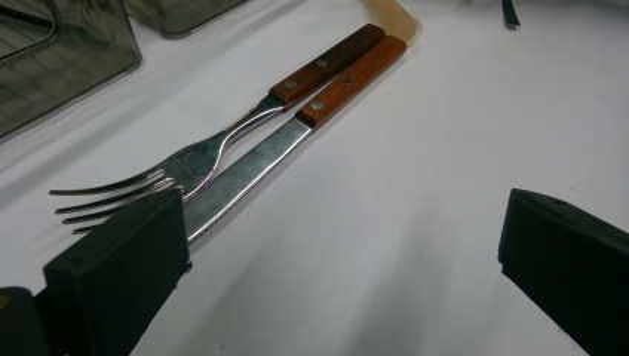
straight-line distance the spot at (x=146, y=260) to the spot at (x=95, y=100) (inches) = 5.1
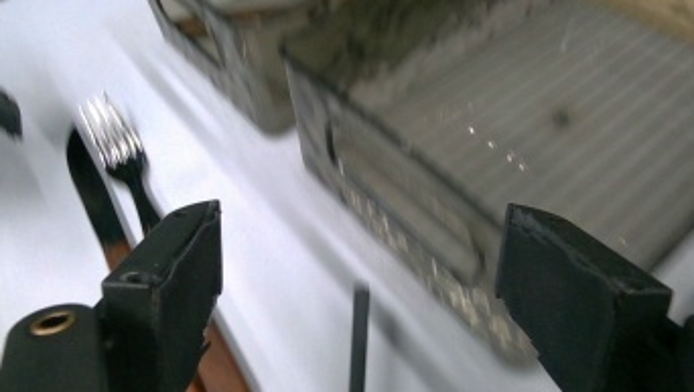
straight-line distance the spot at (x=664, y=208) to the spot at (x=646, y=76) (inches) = 3.8
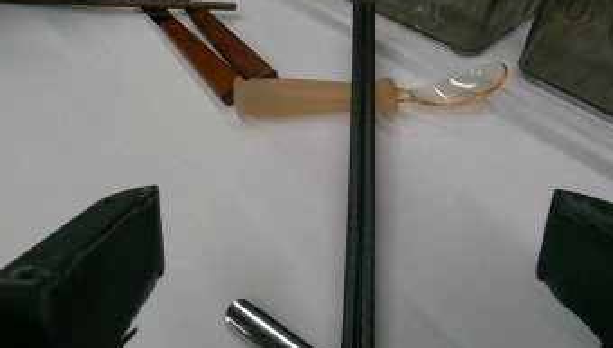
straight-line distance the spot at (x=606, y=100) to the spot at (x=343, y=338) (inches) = 6.0
